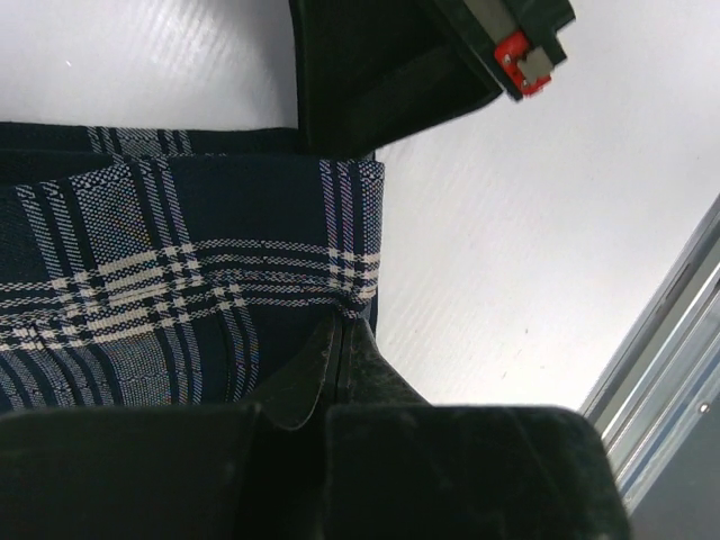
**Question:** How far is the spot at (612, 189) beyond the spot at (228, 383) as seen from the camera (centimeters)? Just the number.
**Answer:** 5.6

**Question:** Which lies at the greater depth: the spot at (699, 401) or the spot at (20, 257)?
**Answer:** spot at (699, 401)

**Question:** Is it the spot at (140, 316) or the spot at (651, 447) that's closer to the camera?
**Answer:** spot at (140, 316)

